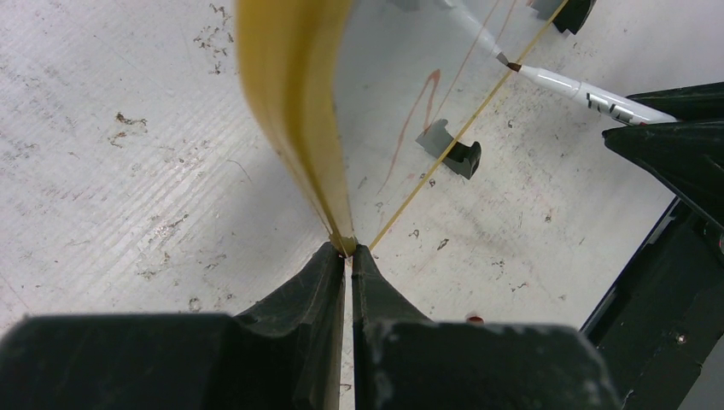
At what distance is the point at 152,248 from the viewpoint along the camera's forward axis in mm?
206

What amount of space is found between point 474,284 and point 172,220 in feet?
0.687

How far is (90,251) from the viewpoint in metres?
0.196

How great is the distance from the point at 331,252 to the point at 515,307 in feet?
0.710

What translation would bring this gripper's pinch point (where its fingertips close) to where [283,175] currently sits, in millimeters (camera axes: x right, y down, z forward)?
(-41, -38, 75)

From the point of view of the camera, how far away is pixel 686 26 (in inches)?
12.54

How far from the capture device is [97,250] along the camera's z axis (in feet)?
0.648

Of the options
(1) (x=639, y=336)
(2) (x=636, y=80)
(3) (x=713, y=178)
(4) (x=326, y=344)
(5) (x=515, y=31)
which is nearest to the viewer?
(4) (x=326, y=344)

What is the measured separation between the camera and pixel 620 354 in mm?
330

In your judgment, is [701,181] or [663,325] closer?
[701,181]

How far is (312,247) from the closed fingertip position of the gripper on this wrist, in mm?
89

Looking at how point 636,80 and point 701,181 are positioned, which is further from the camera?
point 636,80

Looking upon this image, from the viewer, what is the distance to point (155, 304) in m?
0.209

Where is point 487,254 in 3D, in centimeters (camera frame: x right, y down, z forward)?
(9.6, 3.3, 27.7)

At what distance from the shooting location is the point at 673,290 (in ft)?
1.125

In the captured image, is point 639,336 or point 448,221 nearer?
point 448,221

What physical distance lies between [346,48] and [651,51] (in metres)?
0.267

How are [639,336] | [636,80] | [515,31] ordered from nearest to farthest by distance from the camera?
[515,31] → [636,80] → [639,336]

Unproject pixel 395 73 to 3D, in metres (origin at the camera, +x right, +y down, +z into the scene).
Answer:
(0.024, -0.091, 0.246)

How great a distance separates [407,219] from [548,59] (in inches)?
6.48

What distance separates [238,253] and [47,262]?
0.314 feet

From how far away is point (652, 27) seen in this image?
0.307 meters

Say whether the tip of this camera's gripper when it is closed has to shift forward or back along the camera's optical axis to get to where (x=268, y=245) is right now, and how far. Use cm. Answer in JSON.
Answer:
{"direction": "forward", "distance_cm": 7.6}

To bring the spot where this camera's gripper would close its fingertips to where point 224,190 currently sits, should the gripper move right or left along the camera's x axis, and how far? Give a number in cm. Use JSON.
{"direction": "left", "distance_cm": 7.3}

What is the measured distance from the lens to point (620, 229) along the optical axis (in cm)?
31.7

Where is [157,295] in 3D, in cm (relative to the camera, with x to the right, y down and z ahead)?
(-11.5, 4.9, 20.9)

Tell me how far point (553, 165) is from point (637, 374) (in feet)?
0.724
